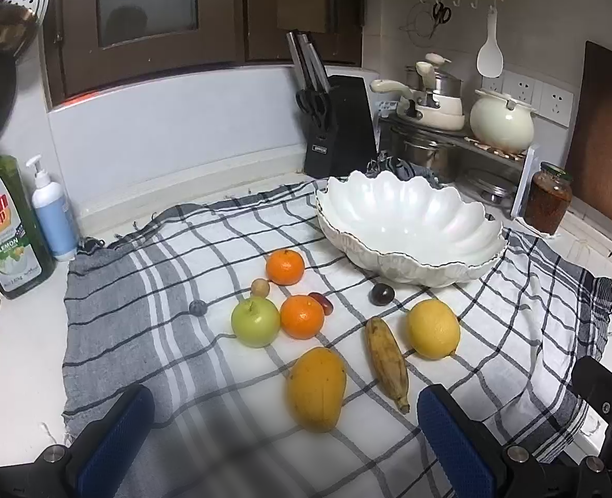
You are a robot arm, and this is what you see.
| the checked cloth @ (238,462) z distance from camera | 0.207 m |
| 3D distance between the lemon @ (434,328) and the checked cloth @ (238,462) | 0.214 m |
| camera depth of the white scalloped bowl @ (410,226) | 0.528 m |
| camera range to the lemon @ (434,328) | 0.283 m |
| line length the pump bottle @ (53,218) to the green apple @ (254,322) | 0.391 m |
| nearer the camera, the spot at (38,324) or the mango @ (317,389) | The mango @ (317,389) |
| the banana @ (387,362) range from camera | 0.272 m |
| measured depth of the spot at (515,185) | 0.698 m |
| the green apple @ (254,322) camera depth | 0.293 m |
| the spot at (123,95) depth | 0.449 m |
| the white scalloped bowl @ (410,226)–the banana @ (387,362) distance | 0.311 m |
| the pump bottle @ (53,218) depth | 0.397 m |
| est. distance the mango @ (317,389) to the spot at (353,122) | 0.571 m |
